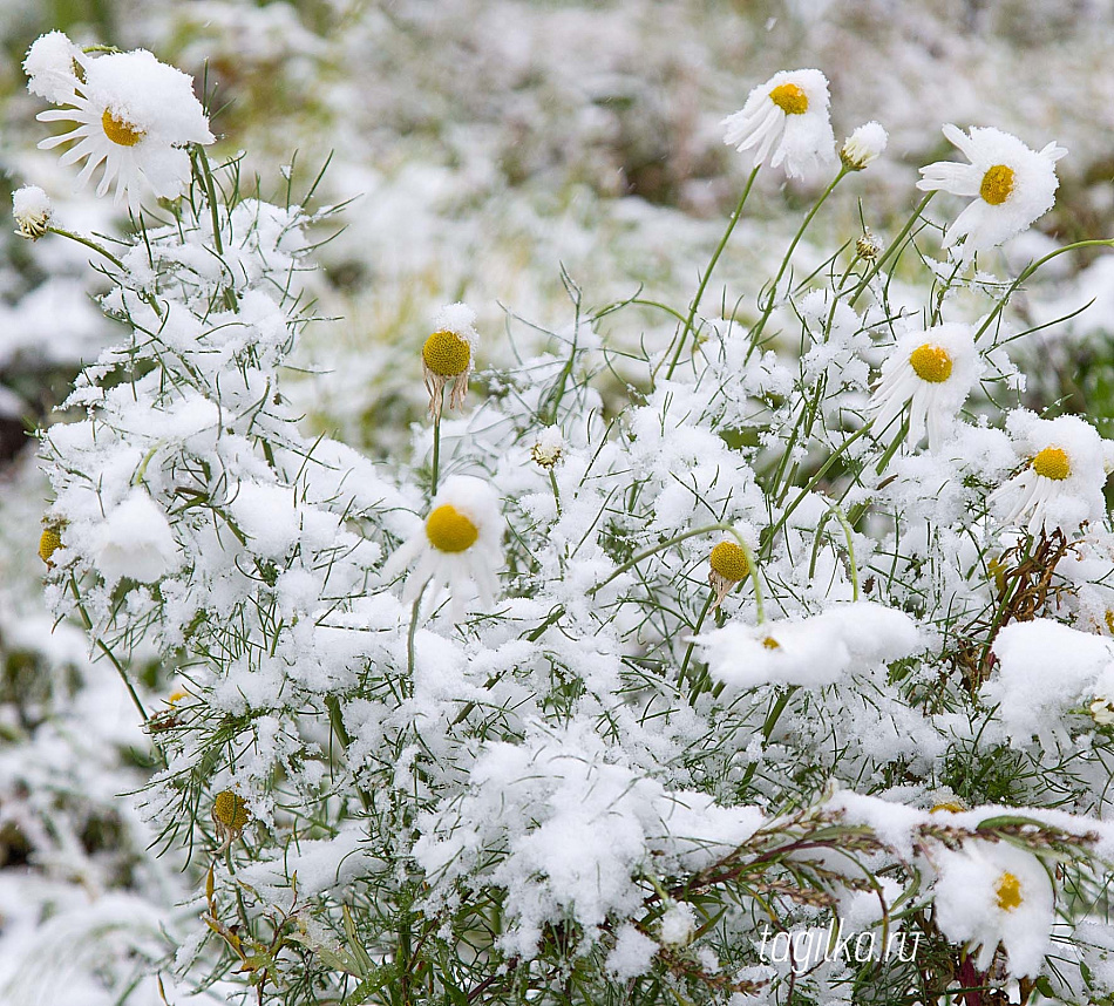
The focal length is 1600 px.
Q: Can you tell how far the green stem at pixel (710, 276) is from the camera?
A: 16.9 inches.
